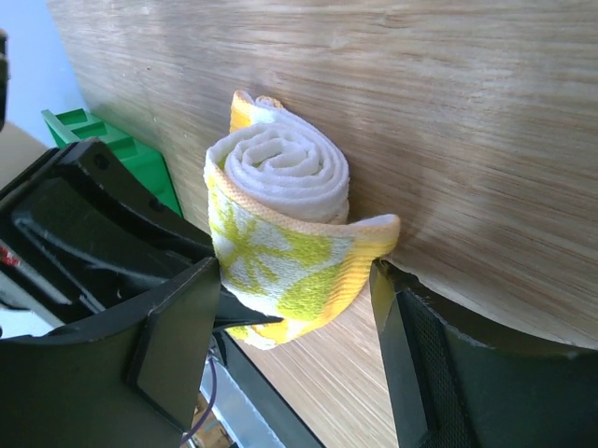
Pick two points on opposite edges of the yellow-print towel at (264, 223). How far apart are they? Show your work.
Actual size ≈ 7.8 cm
Edges: (205, 178), (356, 295)
Apparent size = √((356 − 205)² + (295 − 178)²) = 191 px
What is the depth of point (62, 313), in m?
0.166
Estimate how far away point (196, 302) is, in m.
0.116
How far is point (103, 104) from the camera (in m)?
0.466
